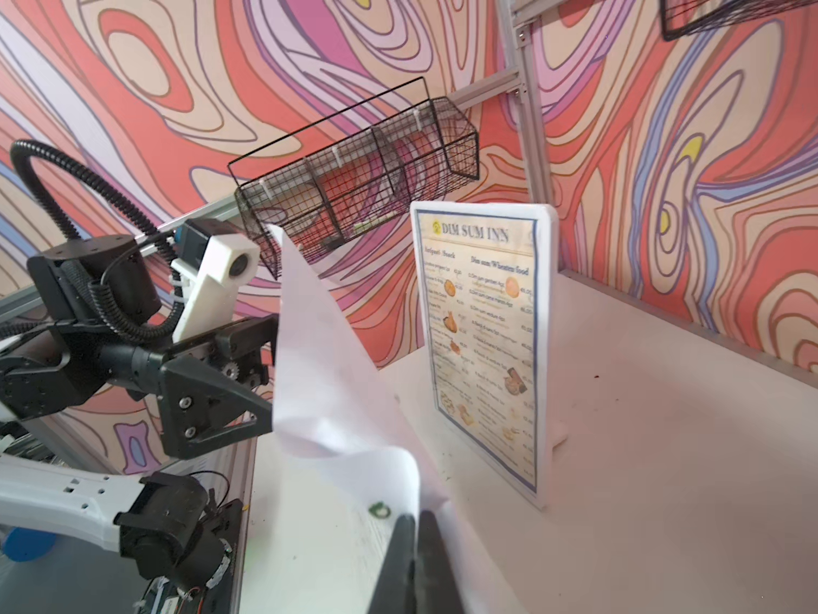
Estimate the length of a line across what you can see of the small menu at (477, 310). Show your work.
Physical size ≈ 27.8 cm
Opposite edges: (475, 215), (480, 444)
Size in the image = √((480 − 475)² + (444 − 215)²) = 229 px
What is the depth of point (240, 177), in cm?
61.1
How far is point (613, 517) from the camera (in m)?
0.381
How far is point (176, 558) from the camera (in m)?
0.434
